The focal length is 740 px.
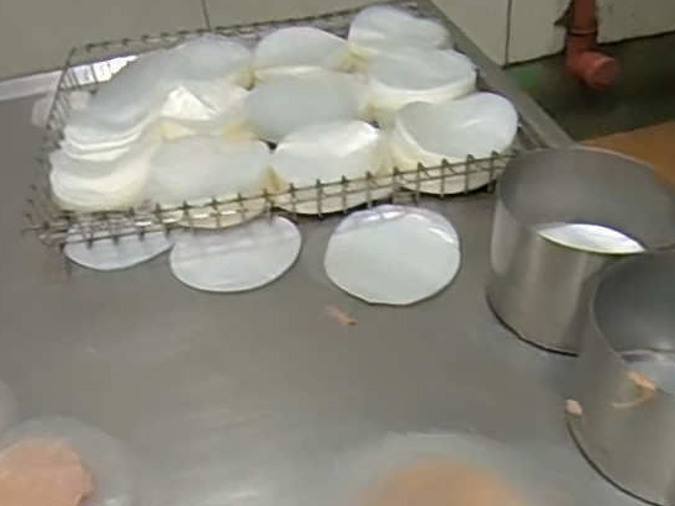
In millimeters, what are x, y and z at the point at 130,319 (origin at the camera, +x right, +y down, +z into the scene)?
(-185, 59, 661)

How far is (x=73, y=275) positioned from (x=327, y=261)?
0.838ft

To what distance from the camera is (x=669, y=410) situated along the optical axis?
46.7 centimetres

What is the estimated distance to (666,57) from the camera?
7.597ft

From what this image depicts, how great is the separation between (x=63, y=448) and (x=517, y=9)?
2051 millimetres

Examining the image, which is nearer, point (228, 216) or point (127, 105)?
point (228, 216)

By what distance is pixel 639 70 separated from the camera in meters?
2.350

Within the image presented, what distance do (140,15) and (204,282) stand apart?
163.4 cm

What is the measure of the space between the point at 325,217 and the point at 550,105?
188.2cm

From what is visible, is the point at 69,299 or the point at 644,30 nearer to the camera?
the point at 69,299

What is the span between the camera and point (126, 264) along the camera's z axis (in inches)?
28.26

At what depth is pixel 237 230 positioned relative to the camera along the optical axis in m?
0.747

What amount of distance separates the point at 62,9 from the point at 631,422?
1.923 metres

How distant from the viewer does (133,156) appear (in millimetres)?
778

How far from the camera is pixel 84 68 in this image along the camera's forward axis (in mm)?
1045

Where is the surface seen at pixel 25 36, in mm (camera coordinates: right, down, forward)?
(-846, -587, 2018)

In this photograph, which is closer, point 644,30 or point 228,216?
point 228,216

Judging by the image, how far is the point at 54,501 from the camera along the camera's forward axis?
1.617ft

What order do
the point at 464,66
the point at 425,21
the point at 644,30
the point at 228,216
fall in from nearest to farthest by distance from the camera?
the point at 228,216, the point at 464,66, the point at 425,21, the point at 644,30

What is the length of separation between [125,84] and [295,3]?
1.494 metres

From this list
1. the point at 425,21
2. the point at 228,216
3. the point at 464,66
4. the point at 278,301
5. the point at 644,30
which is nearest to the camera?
the point at 278,301

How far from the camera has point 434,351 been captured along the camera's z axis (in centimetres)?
60.7

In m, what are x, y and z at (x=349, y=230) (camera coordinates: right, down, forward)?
(0.012, -0.022, 0.726)
